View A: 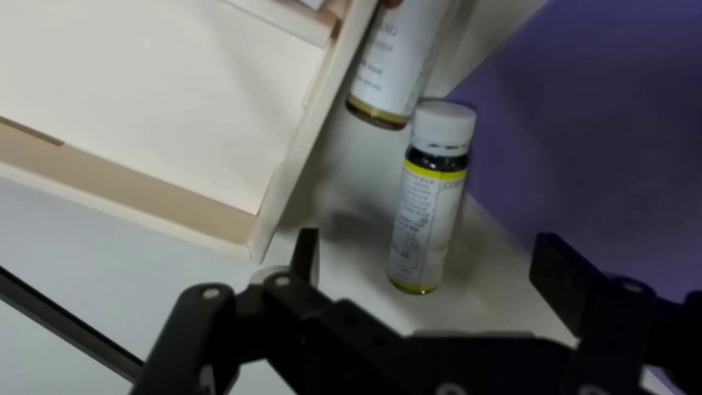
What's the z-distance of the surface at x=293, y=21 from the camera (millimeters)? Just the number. 121
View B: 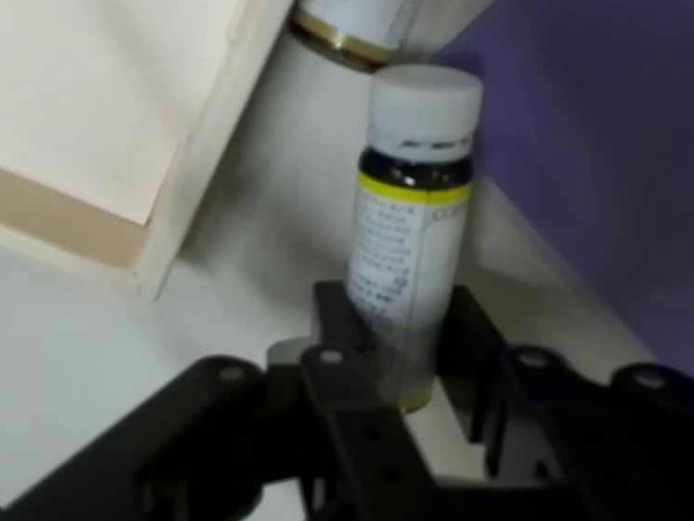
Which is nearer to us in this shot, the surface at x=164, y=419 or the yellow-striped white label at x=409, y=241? surface at x=164, y=419
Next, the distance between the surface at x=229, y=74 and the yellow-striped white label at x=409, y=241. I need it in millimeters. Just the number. 51
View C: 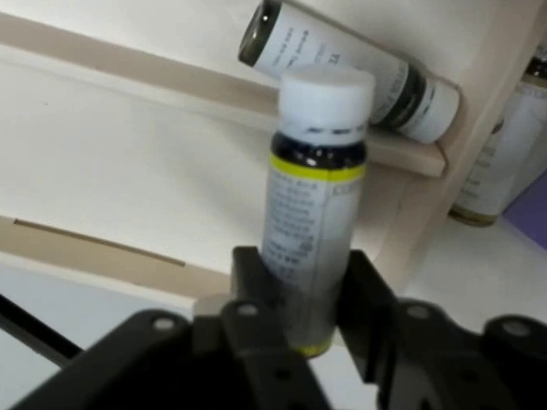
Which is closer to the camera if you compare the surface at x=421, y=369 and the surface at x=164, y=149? surface at x=421, y=369
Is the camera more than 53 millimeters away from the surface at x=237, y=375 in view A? Yes
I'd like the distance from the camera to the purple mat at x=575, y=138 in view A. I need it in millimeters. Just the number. 162
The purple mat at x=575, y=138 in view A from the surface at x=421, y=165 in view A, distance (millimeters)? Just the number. 68
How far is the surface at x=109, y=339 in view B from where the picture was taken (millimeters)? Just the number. 195
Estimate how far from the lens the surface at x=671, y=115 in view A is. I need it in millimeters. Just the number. 158
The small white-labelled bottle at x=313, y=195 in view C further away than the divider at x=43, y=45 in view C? No
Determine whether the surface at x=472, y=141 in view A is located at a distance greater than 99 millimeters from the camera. Yes
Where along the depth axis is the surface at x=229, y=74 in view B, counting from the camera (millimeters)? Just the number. 135
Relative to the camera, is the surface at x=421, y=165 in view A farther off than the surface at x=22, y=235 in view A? No
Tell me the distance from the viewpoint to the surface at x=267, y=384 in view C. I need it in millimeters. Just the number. 95
